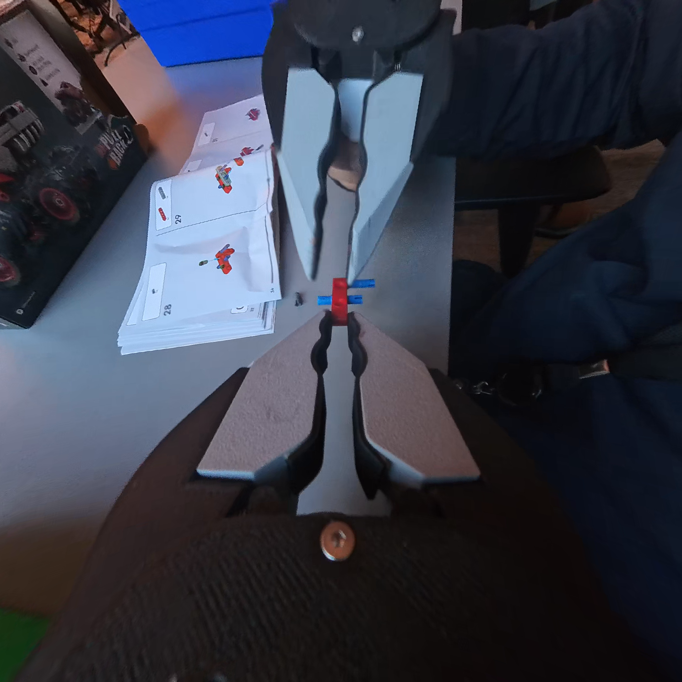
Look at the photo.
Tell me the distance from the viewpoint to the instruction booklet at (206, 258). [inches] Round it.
about 10 in
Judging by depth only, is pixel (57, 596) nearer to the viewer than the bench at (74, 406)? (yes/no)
yes
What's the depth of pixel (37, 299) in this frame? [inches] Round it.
about 11 in
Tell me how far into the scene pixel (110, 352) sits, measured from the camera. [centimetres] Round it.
about 23 cm
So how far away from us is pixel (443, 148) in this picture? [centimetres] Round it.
about 26 cm
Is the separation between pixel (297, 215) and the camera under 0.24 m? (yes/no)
yes
